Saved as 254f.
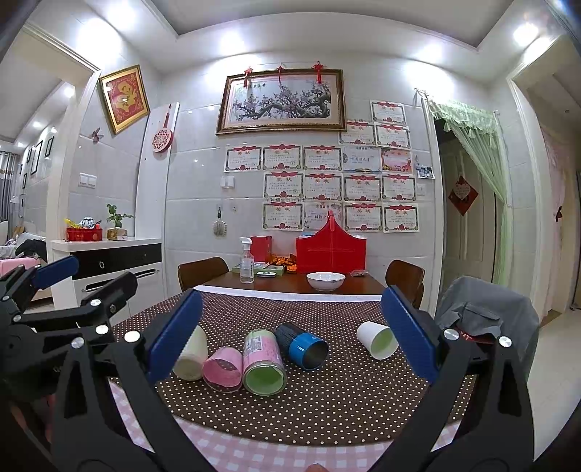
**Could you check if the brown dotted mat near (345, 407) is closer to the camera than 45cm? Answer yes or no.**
yes

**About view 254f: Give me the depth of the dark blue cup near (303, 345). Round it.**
Around 36cm.

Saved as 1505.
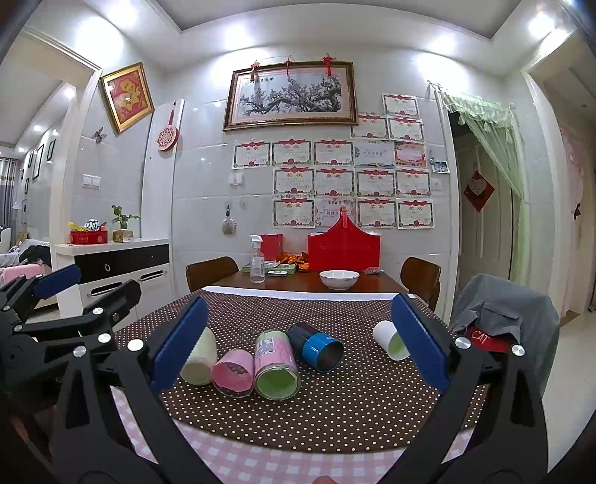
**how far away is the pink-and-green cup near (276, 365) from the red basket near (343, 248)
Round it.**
103cm or so.

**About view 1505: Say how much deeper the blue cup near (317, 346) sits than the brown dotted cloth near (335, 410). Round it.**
My estimate is 10cm.

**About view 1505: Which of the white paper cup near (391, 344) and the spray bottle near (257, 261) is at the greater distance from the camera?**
The spray bottle lies farther out.

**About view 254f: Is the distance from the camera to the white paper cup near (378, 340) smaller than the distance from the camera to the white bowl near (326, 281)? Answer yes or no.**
yes

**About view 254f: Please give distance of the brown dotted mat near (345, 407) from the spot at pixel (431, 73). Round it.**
My estimate is 238cm.

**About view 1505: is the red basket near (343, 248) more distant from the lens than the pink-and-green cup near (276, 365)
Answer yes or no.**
yes

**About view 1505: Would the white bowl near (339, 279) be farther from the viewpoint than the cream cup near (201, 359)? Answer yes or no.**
yes

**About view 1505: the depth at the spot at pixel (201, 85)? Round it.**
About 160cm from the camera.

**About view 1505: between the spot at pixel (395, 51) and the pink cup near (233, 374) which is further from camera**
The more distant is the spot at pixel (395, 51).

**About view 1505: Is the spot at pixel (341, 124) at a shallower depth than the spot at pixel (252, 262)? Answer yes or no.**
no

